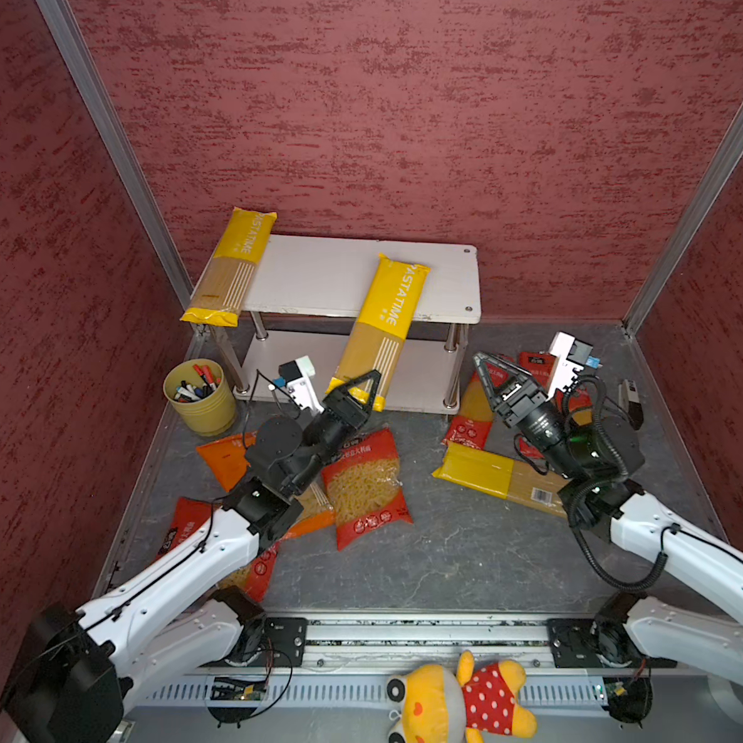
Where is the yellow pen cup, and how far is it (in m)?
(198, 389), 0.980 m
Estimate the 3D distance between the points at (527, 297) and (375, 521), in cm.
71.3
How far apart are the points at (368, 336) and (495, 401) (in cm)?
23.3
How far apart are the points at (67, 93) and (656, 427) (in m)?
1.332
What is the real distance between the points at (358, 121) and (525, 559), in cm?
87.8
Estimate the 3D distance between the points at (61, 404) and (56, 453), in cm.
8.1
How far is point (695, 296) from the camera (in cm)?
102.3
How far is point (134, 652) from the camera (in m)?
0.435
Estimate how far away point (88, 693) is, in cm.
38.2
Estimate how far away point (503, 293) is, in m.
1.193
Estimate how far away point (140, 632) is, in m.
0.434
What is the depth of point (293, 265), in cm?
84.1
